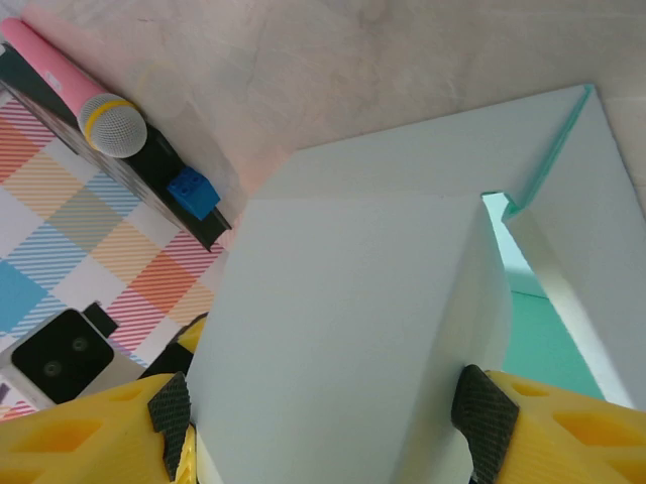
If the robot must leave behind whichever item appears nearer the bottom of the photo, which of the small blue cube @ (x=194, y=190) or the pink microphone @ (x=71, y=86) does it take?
the pink microphone
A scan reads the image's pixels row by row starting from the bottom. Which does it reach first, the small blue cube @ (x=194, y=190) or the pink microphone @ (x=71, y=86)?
the small blue cube
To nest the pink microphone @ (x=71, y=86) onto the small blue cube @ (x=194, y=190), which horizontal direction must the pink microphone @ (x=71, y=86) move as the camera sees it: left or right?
right
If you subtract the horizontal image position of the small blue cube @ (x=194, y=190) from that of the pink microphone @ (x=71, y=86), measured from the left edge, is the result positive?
no
